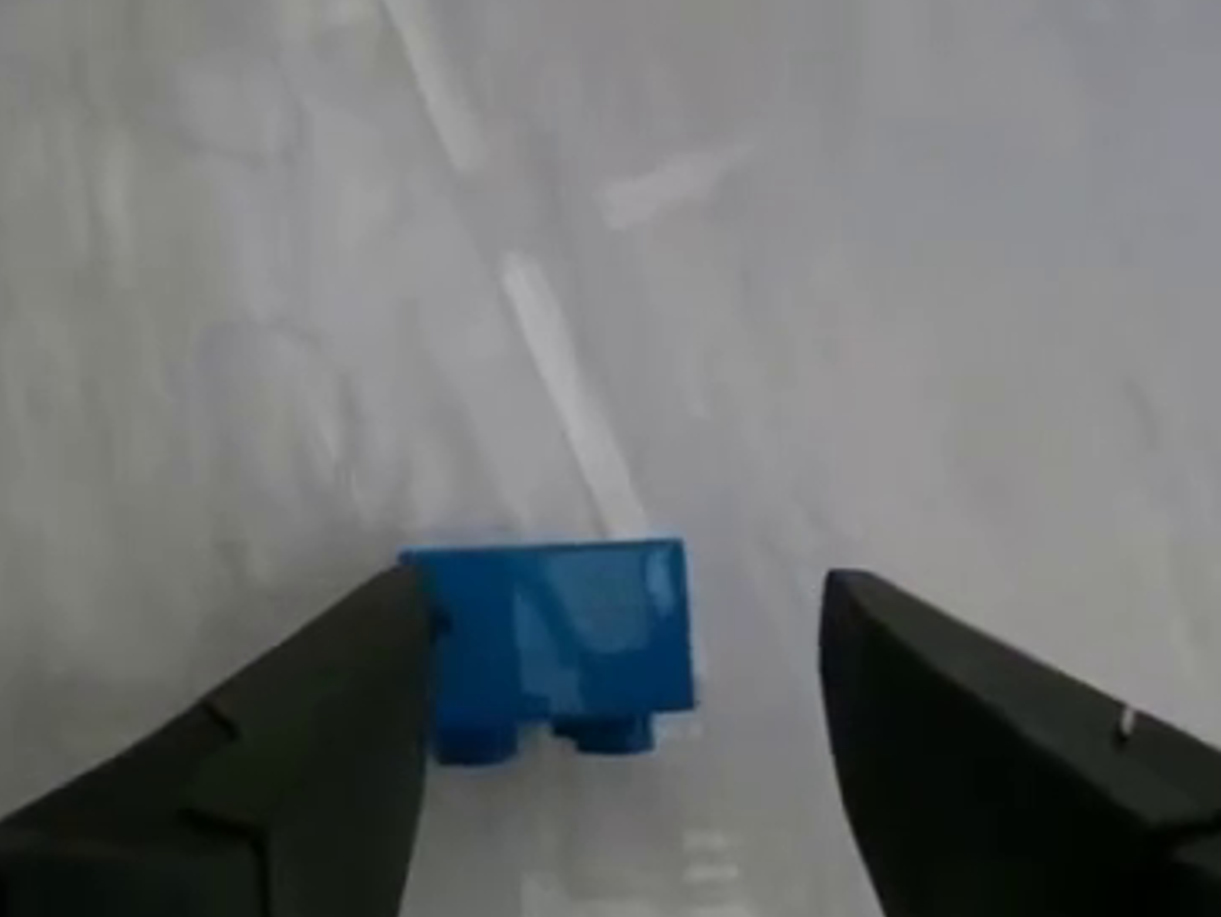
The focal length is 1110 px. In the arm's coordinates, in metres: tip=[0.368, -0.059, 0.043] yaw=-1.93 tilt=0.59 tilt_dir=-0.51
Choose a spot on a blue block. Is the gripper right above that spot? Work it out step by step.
Blue block: at (553, 647)
Going straight down, the gripper lands at: (599, 636)
Offset right in the picture ≈ -0.005 m
Offset up in the picture ≈ -0.001 m
Picture right, in the arm's axes = (cos(yaw), sin(yaw)) = (cos(-1.93), sin(-1.93)) = (-0.352, -0.936)
Picture up, in the arm's axes = (-sin(yaw), cos(yaw)) = (0.936, -0.352)
Move = offset right * picture right + offset up * picture up = -0.005 * (-0.352, -0.936) + (-0.001) * (0.936, -0.352) = (0.001, 0.005) m
Goal = tip + move = (0.368, -0.059) + (0.001, 0.005) = (0.369, -0.054) m
Length of the move = sqrt(0.001^2 + 0.005^2) = 0.005 m
Lined up (within 0.02 m)? 0.005 < 0.02, so yes
